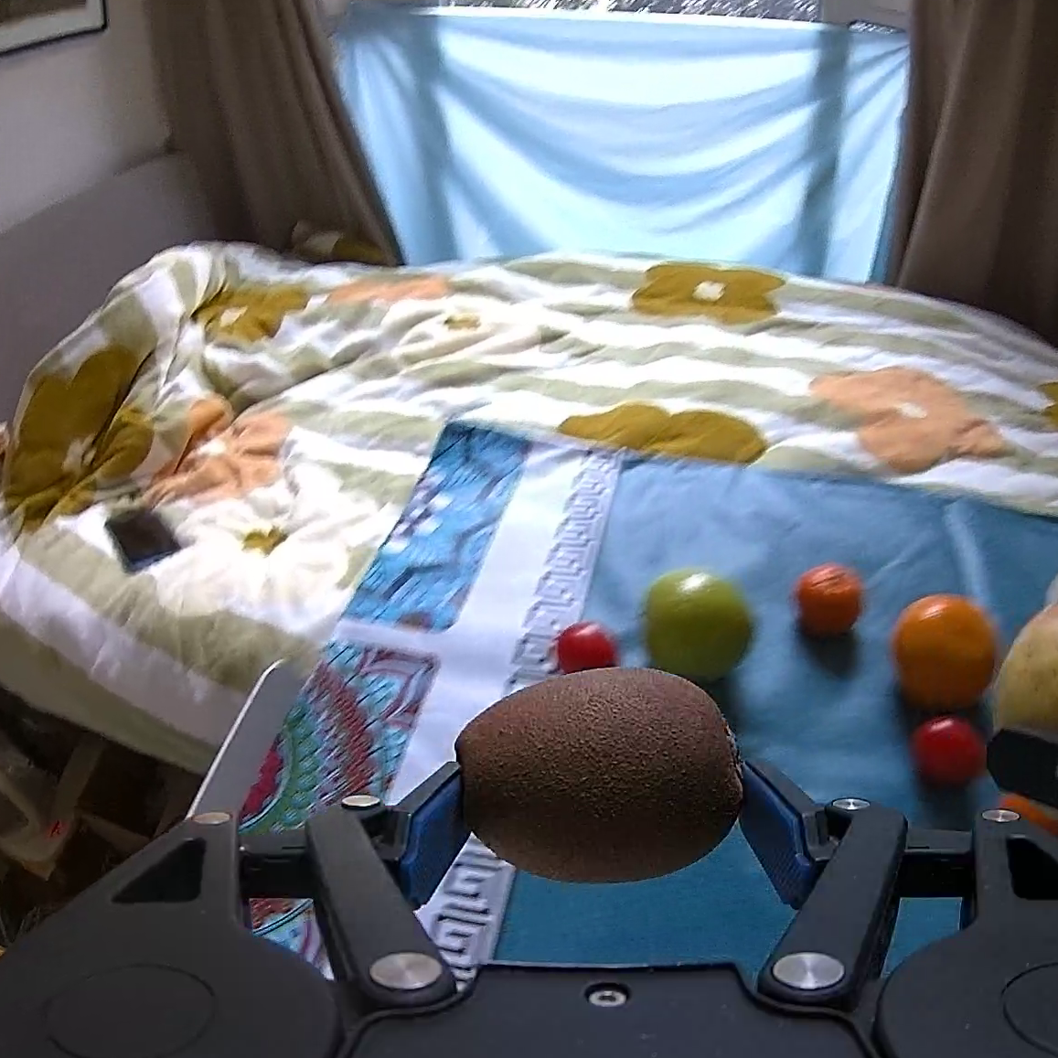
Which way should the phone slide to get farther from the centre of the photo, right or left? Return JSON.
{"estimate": "left"}

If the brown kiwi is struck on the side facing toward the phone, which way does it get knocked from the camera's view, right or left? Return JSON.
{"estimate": "right"}

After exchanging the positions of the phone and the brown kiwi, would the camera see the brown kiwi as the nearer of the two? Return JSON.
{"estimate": "no"}

